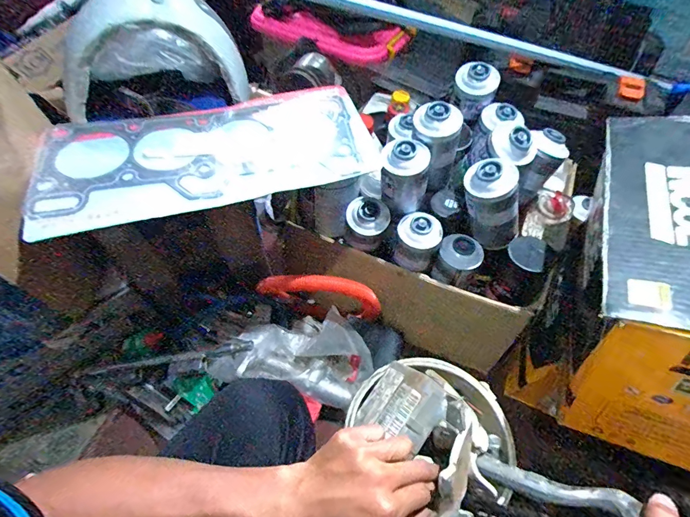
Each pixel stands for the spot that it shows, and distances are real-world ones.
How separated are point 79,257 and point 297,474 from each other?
1.081 feet

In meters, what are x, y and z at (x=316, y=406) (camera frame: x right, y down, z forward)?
(-0.043, 0.229, 0.569)

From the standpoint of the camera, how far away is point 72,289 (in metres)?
0.450

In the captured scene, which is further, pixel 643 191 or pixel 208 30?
pixel 208 30

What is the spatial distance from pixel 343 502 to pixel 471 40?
0.729m

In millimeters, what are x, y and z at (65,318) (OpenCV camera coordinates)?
(-366, 79, 482)

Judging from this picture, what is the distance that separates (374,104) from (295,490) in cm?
62.9

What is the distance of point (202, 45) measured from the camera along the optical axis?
44.1 cm

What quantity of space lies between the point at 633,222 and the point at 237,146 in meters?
0.430

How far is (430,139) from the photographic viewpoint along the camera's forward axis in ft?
1.571

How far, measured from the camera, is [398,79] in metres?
0.719

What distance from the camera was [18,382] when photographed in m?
0.511

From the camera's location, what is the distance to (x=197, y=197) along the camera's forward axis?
0.403 metres

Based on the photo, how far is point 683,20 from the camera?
0.670 meters

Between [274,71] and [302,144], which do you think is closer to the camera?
[302,144]

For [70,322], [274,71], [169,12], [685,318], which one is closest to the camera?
[685,318]

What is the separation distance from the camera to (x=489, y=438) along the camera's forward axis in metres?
0.396

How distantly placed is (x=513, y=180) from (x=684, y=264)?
19.1cm

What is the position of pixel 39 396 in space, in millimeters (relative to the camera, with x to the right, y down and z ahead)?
(-444, 201, 534)

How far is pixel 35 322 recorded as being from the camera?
46.8cm

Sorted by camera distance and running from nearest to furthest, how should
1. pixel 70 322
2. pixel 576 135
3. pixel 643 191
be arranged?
1. pixel 643 191
2. pixel 70 322
3. pixel 576 135

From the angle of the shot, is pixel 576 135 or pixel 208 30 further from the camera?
pixel 576 135

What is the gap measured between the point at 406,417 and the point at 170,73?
47.0 cm
